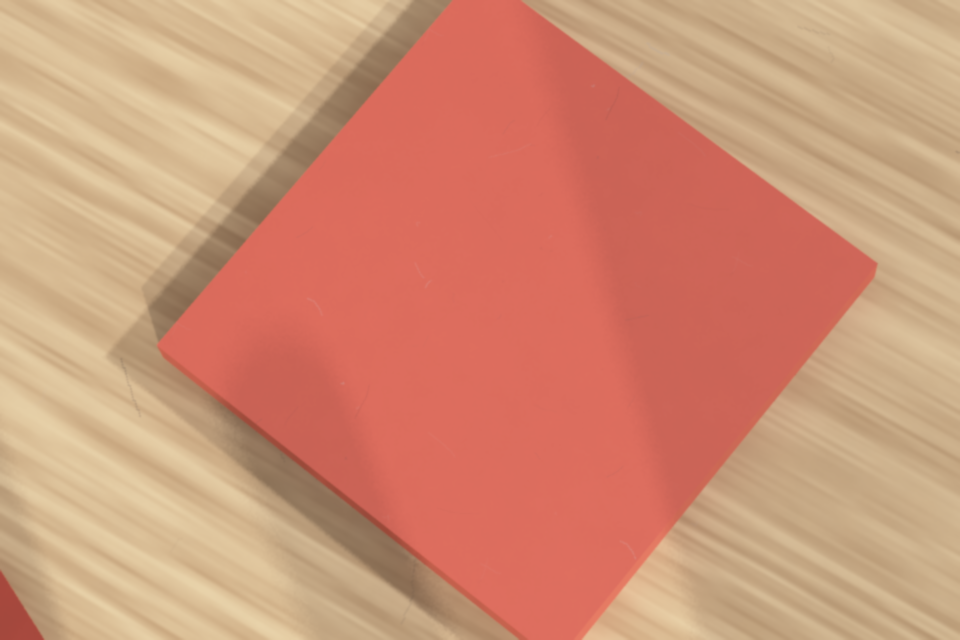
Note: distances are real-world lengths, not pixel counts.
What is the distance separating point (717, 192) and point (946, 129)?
0.168 ft

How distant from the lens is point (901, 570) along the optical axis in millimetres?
635

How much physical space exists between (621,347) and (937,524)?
0.07 m

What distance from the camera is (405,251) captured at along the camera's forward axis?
25.53 inches

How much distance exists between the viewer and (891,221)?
655 millimetres

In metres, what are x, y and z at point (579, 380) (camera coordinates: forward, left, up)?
(0.639, -0.020, -0.012)

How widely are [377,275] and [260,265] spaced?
2.4 cm

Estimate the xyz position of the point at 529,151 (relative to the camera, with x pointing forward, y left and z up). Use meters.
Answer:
(0.653, -0.010, 0.034)

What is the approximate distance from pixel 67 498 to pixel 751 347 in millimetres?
141

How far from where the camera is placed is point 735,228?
64.6cm

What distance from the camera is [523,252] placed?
2.123 feet

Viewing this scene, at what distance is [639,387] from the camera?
63.8cm

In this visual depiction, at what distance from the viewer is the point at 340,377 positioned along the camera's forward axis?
2.105 feet

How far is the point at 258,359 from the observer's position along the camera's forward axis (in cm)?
64.4

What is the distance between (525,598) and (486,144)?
95mm

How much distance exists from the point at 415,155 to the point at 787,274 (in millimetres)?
80

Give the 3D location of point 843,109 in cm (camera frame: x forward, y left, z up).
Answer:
(66.2, -7.5, 4.4)

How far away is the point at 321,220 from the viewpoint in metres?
0.65
